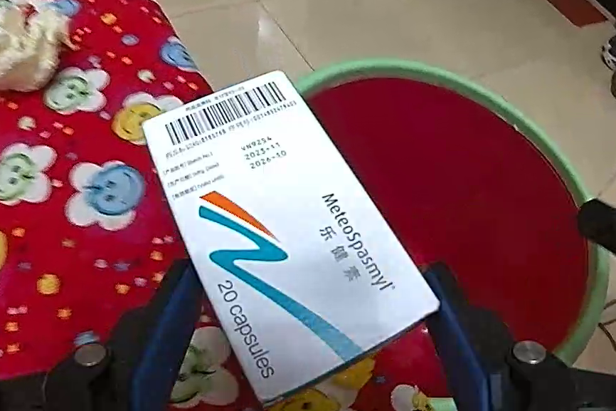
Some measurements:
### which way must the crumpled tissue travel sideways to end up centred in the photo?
right

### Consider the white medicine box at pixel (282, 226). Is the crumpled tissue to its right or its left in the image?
left

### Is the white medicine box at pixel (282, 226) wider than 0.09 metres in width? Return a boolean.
False

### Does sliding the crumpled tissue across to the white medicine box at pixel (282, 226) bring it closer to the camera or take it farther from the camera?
closer

